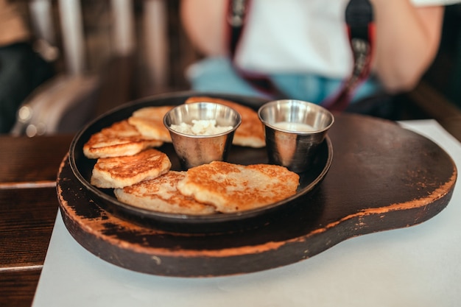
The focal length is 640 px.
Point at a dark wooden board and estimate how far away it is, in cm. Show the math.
Pixel: (302, 232)
Endpoints: (84, 246), (455, 170)
Apparent span = sqrt((455 - 84)^2 + (246 - 170)^2) = 379 px
Actual span ≈ 30.7 cm
Distance from the camera = focal length * actual span / apparent span = 640 * 30.7 / 379 = 51.8 cm
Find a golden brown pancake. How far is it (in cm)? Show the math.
Pixel: (238, 185)
Endpoints: (177, 185), (298, 185)
Apparent span = 298 - 177 = 121 px
Actual span ≈ 9.7 cm
Distance from the camera = focal length * actual span / apparent span = 640 * 9.7 / 121 = 51.3 cm
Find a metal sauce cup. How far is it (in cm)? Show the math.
Pixel: (202, 143)
Endpoints: (173, 143), (241, 117)
Apparent span = sqrt((241 - 173)^2 + (143 - 117)^2) = 73 px
Actual span ≈ 6.3 cm
Distance from the camera = focal length * actual span / apparent span = 640 * 6.3 / 73 = 55.2 cm
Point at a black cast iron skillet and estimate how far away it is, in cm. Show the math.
Pixel: (192, 220)
Endpoints: (71, 160), (314, 189)
Apparent span = sqrt((314 - 71)^2 + (189 - 160)^2) = 245 px
Actual span ≈ 19.1 cm
Distance from the camera = focal length * actual span / apparent span = 640 * 19.1 / 245 = 49.9 cm
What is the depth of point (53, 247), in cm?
51.0
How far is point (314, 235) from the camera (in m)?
0.485
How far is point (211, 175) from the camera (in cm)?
51.8
